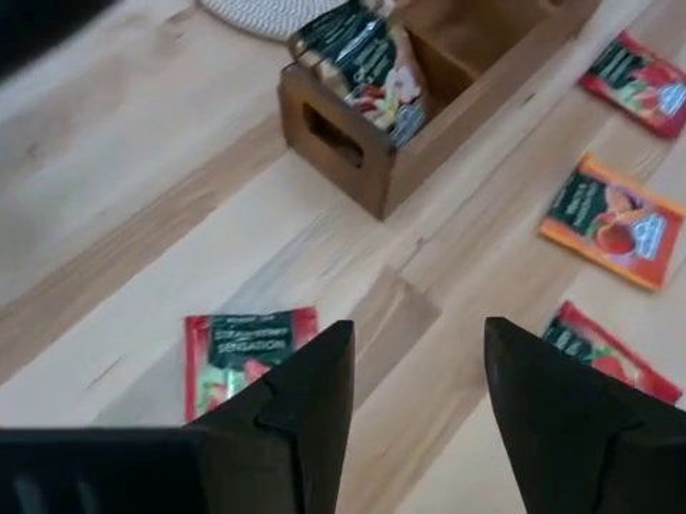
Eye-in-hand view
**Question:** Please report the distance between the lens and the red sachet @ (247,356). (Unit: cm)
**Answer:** Looks like 22.9 centimetres.

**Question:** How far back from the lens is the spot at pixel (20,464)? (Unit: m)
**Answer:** Somewhere near 0.037 metres.

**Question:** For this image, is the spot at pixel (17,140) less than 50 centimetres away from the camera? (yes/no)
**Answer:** Yes.

